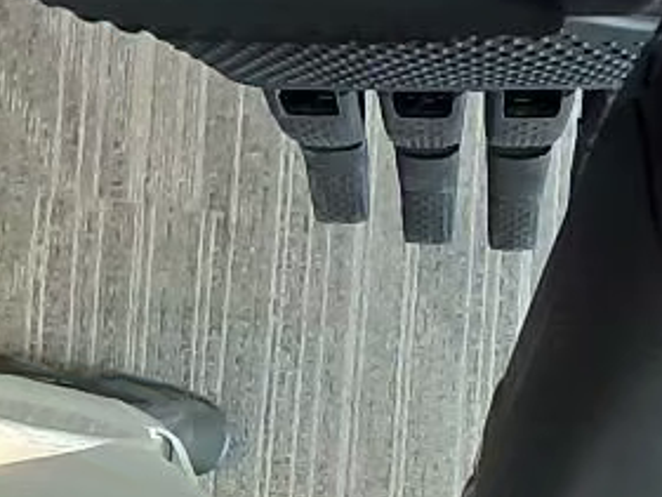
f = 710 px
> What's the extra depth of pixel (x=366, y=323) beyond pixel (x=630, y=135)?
Roughly 56 centimetres farther from the camera.
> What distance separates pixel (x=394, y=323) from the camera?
62 centimetres from the camera.
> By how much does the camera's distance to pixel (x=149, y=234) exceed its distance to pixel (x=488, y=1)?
Roughly 56 centimetres.
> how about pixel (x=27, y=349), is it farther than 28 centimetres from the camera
yes
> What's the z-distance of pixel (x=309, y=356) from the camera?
Somewhere near 62 centimetres.
